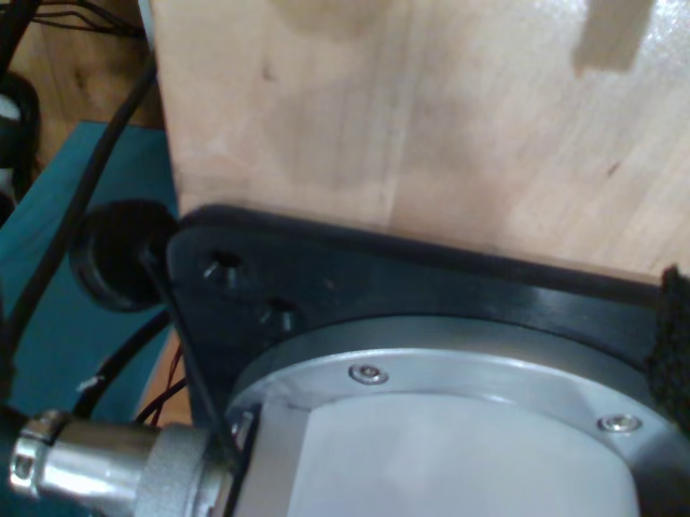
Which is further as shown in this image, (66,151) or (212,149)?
(66,151)

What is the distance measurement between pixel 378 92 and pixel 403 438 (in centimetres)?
7.0

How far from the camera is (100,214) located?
13.1 cm

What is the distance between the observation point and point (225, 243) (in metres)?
0.12

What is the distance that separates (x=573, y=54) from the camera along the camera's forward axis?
0.291 ft

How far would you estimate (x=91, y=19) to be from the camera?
1065 mm

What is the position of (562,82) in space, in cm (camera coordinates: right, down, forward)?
(3.1, -2.5, 9.2)

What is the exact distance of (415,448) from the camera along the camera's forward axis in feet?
0.42

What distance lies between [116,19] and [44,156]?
15.29 inches

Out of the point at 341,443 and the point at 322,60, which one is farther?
the point at 341,443

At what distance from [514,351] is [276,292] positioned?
4.8cm

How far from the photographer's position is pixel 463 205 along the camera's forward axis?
11.3 cm

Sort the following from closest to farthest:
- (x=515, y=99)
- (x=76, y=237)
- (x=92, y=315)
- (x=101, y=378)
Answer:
(x=515, y=99)
(x=76, y=237)
(x=101, y=378)
(x=92, y=315)

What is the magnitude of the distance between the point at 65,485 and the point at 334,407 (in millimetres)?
62

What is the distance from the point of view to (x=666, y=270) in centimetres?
11.7

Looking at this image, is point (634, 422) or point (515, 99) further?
point (634, 422)

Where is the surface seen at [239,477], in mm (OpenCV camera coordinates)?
(-22, 46, 141)

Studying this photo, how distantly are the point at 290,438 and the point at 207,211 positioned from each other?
5.6 centimetres

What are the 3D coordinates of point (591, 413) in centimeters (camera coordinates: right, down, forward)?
(5.2, 3.2, 13.9)

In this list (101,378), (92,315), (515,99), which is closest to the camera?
(515,99)

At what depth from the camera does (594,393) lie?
133 millimetres

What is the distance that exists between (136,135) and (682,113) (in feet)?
3.56

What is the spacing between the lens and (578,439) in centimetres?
13.8
